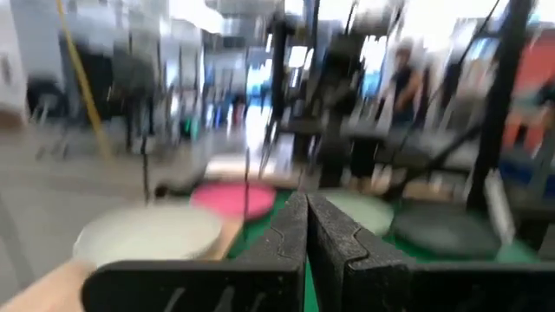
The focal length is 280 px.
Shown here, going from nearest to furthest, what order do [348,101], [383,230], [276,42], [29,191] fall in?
[348,101] < [383,230] < [276,42] < [29,191]

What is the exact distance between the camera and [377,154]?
98.0 cm

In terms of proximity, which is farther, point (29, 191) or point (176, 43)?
point (176, 43)

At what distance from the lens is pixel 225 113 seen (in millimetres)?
4633

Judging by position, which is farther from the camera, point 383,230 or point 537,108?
point 537,108

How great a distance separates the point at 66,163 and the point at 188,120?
5.759ft

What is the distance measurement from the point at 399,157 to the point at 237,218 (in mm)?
658

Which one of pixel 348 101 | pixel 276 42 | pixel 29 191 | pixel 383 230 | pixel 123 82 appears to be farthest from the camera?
pixel 123 82

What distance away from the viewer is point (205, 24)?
4368mm

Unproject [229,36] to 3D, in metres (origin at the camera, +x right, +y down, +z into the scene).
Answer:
(-0.796, -1.926, 4.419)

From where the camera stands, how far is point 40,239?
1904 mm

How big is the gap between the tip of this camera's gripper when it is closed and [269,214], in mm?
535

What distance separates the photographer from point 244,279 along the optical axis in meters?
0.03

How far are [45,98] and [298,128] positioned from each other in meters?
4.10

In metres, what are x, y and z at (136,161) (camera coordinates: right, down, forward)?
(-1.883, 0.040, 3.672)

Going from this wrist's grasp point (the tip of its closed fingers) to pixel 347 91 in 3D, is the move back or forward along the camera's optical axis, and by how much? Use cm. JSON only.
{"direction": "forward", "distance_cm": 35.0}

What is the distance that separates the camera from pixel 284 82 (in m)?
1.11

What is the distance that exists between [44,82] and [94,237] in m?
4.41

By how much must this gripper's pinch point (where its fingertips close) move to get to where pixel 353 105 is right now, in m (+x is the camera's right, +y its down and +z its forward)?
(0.110, -0.106, 0.347)

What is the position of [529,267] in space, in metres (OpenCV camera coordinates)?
(0.031, 0.014, 0.035)

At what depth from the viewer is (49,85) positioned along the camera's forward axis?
362.1 cm

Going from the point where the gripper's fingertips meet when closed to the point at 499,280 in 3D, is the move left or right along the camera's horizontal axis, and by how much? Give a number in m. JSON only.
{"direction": "right", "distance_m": 0.017}

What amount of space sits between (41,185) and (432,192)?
11.475 ft

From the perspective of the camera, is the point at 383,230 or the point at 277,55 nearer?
the point at 383,230

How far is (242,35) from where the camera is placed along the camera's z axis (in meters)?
4.42

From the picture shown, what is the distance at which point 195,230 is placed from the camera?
1.423 feet

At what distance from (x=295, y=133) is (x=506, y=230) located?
2.200 feet
